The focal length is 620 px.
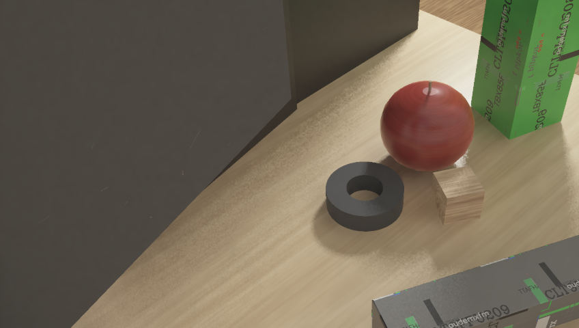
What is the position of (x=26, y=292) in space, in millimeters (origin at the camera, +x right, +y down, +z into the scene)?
(-119, 58, 283)

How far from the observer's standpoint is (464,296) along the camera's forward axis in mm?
428

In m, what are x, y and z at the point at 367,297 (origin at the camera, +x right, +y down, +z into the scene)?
(0.060, 0.103, 0.480)

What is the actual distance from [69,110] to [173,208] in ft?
0.35

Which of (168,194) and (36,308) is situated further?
(168,194)

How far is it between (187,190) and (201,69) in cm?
7.4

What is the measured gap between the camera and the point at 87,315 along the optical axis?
0.49 m

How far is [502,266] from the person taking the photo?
444 mm

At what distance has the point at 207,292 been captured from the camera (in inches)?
19.48

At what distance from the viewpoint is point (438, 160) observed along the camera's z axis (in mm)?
540

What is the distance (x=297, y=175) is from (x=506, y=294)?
0.23 m

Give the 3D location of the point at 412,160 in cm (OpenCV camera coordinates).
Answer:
(10.8, -0.3, 54.5)

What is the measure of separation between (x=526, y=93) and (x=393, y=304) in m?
0.26

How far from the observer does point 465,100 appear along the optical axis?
0.55 meters

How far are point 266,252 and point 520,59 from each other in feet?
0.91

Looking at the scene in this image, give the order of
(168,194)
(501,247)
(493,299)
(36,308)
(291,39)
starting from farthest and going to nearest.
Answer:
(291,39)
(501,247)
(493,299)
(168,194)
(36,308)

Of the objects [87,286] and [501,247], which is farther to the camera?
[501,247]

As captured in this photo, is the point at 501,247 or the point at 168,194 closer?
the point at 168,194

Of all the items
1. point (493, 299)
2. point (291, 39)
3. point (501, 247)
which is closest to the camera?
point (493, 299)

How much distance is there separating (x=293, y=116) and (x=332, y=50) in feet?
0.28

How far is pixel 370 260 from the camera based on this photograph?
1.661ft

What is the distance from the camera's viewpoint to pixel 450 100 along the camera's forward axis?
1.755 ft

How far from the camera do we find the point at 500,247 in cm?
50.7
